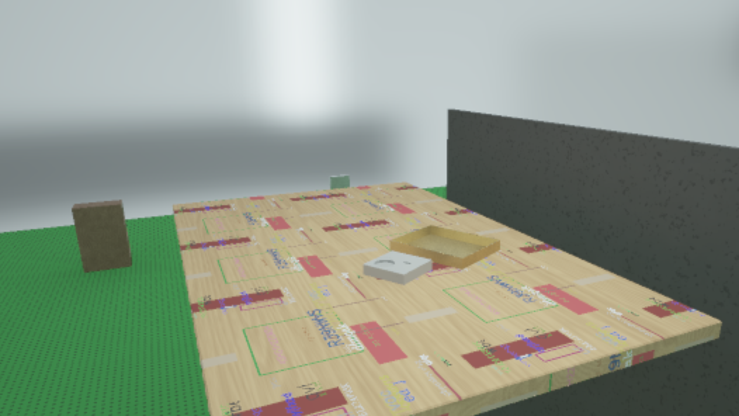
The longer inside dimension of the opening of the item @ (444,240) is 0.17 metres.
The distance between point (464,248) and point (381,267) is 0.23 metres.
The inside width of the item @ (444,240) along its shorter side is 0.14 metres.
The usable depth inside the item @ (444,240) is 0.02 metres.
